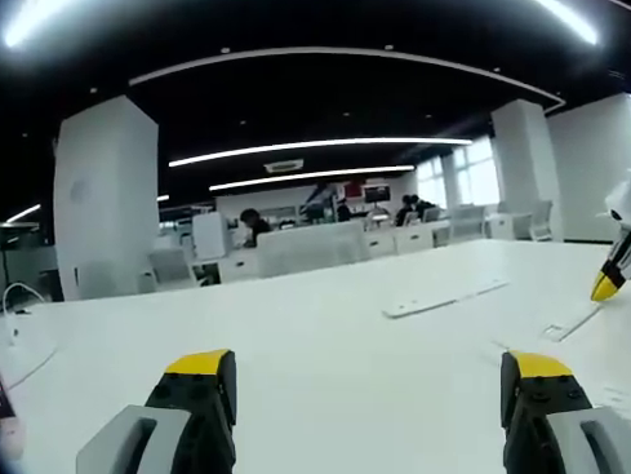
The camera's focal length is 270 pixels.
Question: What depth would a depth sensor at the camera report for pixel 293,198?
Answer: 201.7 inches

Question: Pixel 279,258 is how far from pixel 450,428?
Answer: 41.5 inches

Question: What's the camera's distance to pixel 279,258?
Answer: 47.0 inches

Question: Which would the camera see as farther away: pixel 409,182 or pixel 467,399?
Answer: pixel 409,182

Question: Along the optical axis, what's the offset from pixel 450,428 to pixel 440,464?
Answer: -1.4 inches

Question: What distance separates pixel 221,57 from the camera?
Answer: 91.1 inches

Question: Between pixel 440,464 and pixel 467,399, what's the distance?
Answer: 3.4 inches

